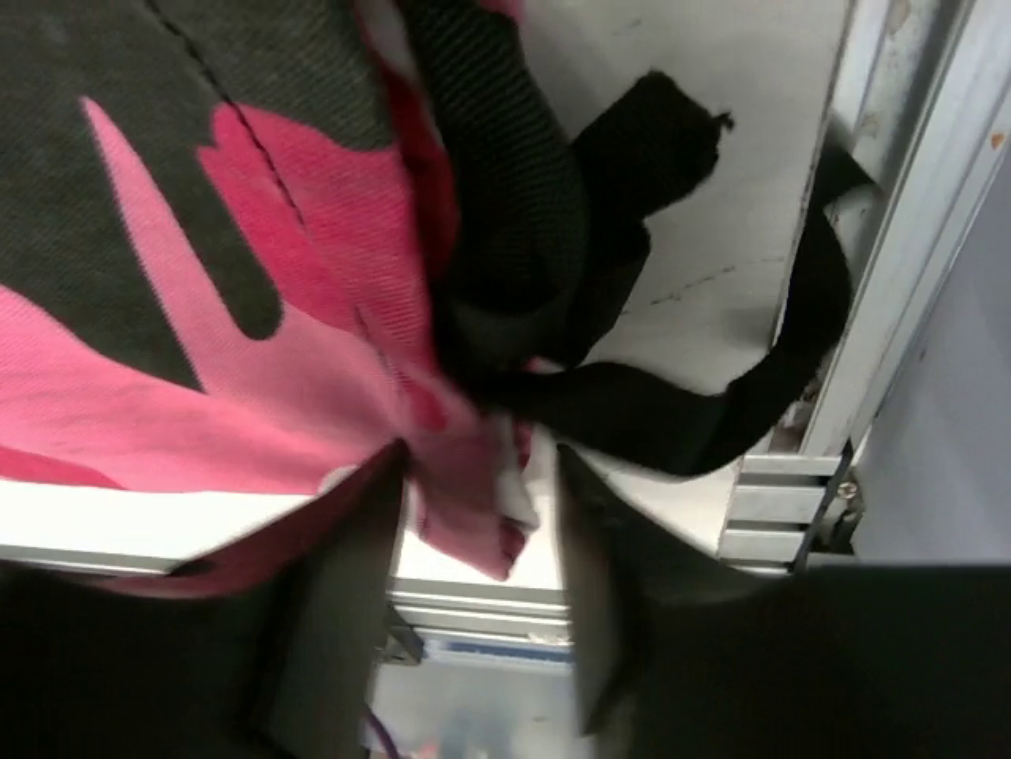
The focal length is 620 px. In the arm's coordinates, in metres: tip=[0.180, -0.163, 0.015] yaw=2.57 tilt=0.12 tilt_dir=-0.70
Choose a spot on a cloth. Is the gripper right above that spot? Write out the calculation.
Cloth: pixel (466, 498)
Spot straight below the gripper: (479, 457)
Offset right in the picture ≈ -0.001 m
Offset up in the picture ≈ 0.005 m (measured parallel to the ground, though from here the point appears below the landing spot)
Picture right, in the arm's axes = (cos(yaw), sin(yaw)) = (cos(2.57), sin(2.57)) = (-0.841, 0.541)
Picture up, in the arm's axes = (-sin(yaw), cos(yaw)) = (-0.541, -0.841)
Move = offset right · picture right + offset up · picture up = -0.001 · (-0.841, 0.541) + 0.005 · (-0.541, -0.841) = (-0.002, -0.005) m
Goal = tip + move = (0.180, -0.163) + (-0.002, -0.005) = (0.178, -0.168) m
Distance to move = √((-0.002)² + (-0.005)²) = 0.005 m
Lined up (within 0.02 m)? 0.005 < 0.02, so yes
